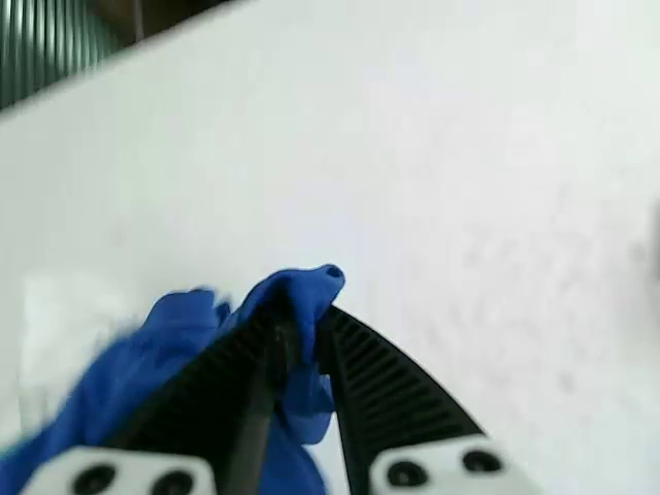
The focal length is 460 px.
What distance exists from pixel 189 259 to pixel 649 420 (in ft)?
1.012

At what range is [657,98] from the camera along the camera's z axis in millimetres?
292

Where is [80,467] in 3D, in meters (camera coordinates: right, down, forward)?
(-0.039, 0.035, 0.073)

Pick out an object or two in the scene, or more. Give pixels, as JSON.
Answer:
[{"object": "blue shirt", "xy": [156, 341]}]

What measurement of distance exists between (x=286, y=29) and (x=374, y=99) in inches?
4.35

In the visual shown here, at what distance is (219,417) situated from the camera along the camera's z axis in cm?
8.9

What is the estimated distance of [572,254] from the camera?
11.05 inches

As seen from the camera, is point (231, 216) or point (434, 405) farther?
point (231, 216)

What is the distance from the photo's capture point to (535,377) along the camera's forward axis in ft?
0.878

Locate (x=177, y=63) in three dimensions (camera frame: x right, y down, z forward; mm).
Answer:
(-136, -164, 420)

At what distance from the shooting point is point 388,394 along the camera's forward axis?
0.094 metres

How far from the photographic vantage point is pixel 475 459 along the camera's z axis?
0.077 metres

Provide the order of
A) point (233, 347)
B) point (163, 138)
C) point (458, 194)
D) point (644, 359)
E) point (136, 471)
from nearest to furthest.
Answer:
point (136, 471) < point (233, 347) < point (644, 359) < point (458, 194) < point (163, 138)

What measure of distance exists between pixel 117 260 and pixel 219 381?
0.314 metres

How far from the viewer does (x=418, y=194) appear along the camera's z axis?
1.047ft

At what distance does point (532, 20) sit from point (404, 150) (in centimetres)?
12.9

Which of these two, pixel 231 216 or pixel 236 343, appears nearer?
pixel 236 343

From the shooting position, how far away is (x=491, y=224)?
0.300 m
